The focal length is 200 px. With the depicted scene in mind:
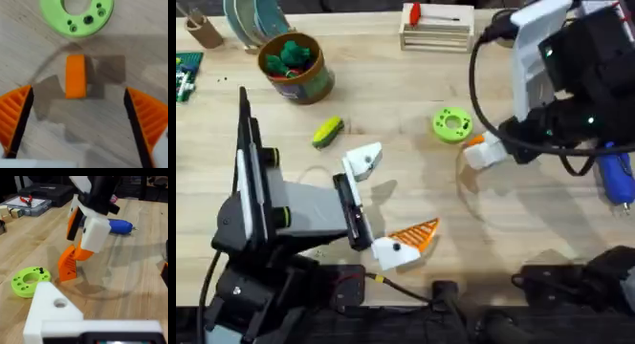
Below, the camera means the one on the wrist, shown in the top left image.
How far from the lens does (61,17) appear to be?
245 mm

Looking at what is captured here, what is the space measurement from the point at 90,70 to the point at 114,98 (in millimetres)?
50

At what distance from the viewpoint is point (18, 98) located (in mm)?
179

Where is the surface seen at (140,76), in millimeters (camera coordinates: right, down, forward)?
(74, -10, 274)

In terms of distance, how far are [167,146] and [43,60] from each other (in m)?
0.189

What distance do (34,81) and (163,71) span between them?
6.78 inches

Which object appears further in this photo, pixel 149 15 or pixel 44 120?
pixel 44 120

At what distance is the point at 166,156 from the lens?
133 millimetres

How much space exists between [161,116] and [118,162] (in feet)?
0.496

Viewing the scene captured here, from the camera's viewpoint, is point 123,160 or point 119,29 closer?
point 119,29

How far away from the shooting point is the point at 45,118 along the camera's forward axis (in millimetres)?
288

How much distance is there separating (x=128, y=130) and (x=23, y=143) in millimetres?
153

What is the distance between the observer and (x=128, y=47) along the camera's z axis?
0.879 feet

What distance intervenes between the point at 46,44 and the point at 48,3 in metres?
0.053

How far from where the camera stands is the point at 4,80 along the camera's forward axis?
11.01 inches

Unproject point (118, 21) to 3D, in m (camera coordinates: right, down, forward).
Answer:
(0.043, -0.080, 0.263)

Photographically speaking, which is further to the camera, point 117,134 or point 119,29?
point 117,134

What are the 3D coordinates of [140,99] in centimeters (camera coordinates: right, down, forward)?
(5.1, 1.4, 18.6)

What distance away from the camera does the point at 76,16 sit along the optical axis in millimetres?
244

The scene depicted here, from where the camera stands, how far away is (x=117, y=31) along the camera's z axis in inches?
10.43

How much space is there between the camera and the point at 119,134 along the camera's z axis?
289 mm
